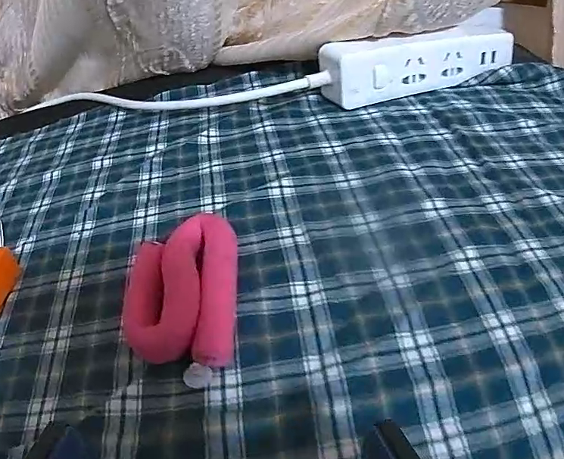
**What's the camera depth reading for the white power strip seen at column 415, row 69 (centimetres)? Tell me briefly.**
33.5 centimetres, roughly.

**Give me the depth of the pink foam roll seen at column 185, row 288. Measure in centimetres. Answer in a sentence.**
That's 18.1 centimetres.

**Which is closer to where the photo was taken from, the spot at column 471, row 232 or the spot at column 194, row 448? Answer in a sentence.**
The spot at column 194, row 448 is closer.

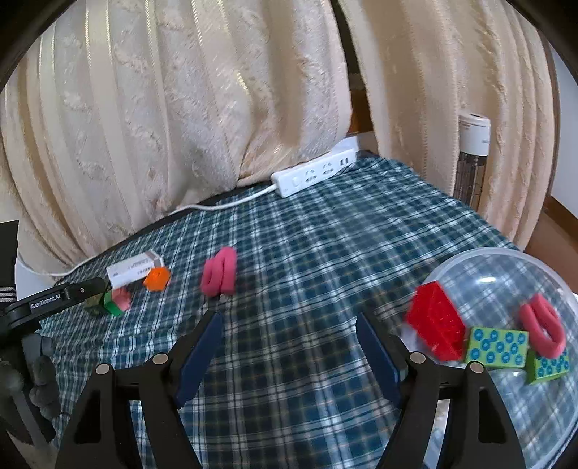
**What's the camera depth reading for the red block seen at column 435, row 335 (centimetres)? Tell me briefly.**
12.0 centimetres, roughly.

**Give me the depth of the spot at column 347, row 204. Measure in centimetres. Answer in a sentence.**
That's 33.7 centimetres.

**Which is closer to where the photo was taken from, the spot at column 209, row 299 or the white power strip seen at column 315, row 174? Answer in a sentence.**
The spot at column 209, row 299 is closer.

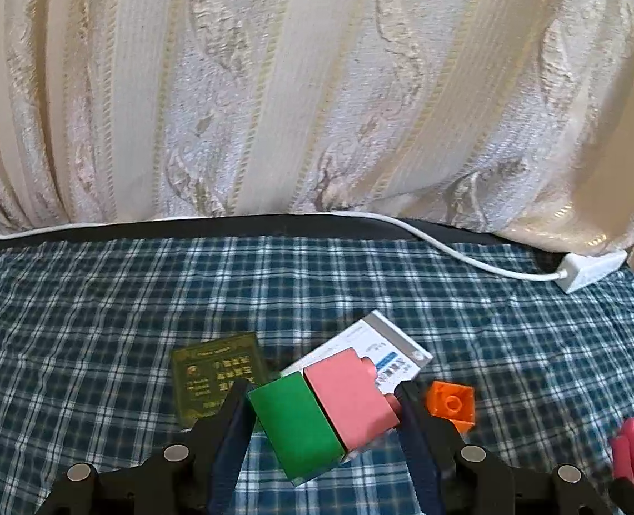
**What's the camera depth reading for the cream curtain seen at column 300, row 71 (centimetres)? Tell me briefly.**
30.0 centimetres, roughly.

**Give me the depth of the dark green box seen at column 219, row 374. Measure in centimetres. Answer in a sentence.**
That's 20.8 centimetres.

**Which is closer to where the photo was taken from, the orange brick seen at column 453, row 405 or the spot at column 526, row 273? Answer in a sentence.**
The orange brick seen at column 453, row 405 is closer.

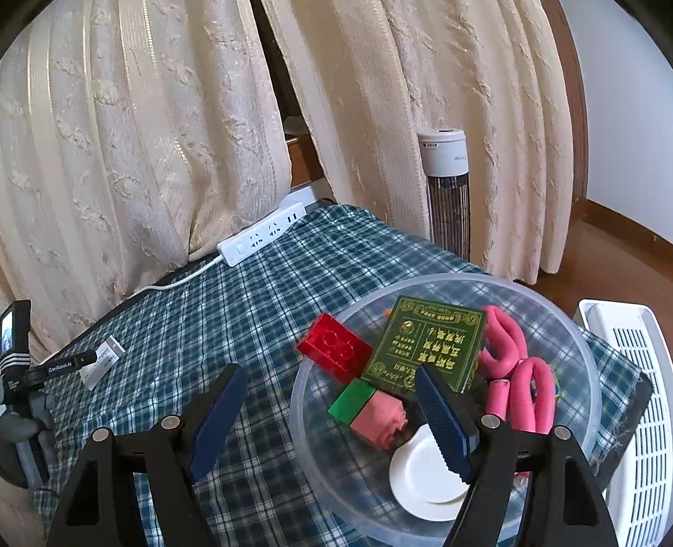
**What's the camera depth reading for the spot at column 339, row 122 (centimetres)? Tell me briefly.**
53.0 centimetres, roughly.

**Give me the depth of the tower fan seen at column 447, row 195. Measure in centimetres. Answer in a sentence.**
That's 57.6 centimetres.

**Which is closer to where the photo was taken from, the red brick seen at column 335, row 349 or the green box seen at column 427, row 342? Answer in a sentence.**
The green box is closer.

